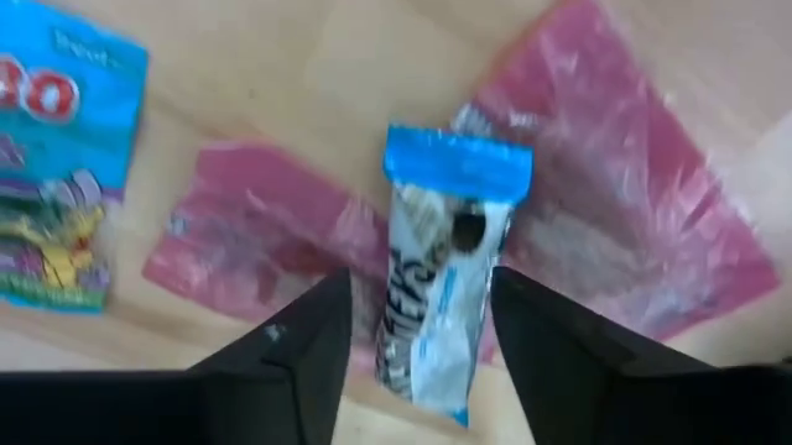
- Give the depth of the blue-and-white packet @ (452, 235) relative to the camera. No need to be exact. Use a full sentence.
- By my estimate, the blue-and-white packet @ (452, 235) is 4 inches from the camera.
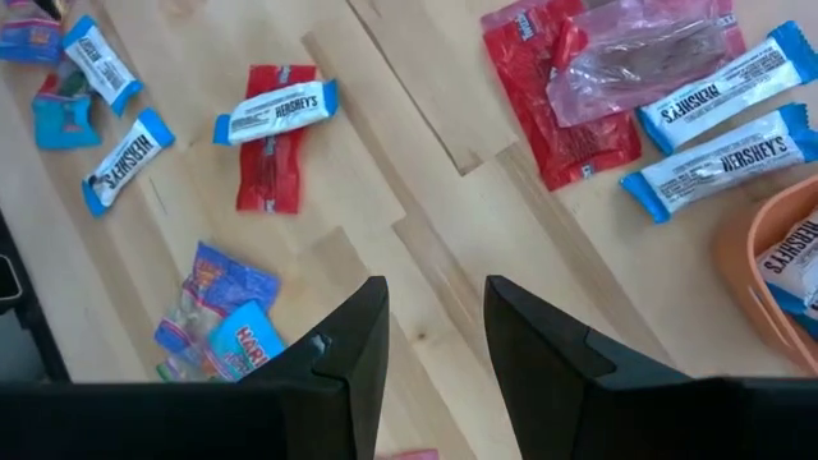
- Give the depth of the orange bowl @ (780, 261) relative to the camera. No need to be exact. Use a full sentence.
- By my estimate, the orange bowl @ (780, 261) is 8 inches from the camera.
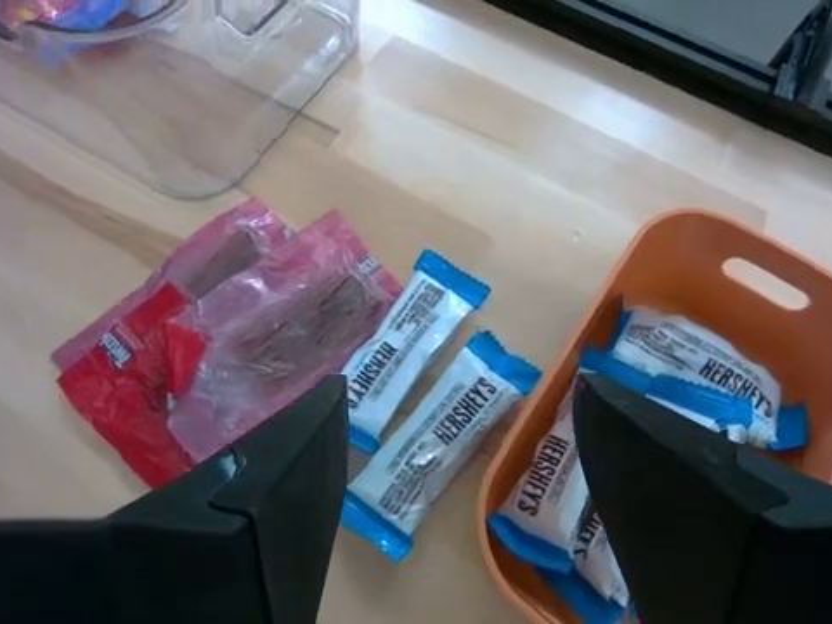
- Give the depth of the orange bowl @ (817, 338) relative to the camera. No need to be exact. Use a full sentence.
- By my estimate, the orange bowl @ (817, 338) is 8 inches from the camera.
